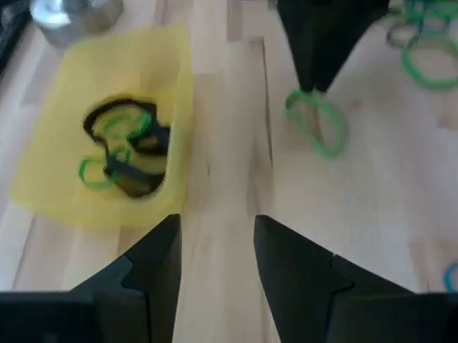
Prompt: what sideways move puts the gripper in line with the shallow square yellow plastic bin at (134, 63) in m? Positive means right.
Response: -0.071

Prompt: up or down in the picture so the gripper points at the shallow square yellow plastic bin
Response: up

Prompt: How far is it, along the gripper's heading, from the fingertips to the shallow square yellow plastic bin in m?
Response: 0.249

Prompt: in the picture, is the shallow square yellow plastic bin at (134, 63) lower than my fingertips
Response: no

